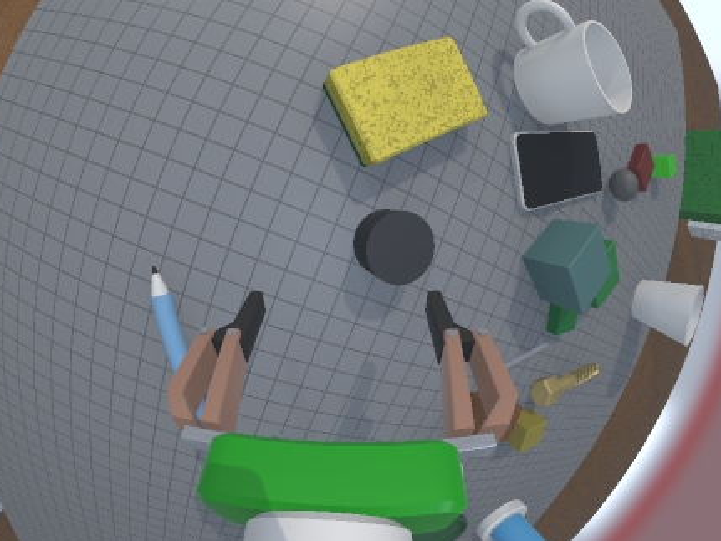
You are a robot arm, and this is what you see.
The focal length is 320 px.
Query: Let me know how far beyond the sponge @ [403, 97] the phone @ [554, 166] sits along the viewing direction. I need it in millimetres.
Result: 71 millimetres
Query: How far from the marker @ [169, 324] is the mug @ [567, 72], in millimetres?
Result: 338 millimetres
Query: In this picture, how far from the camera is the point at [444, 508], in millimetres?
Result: 70 millimetres
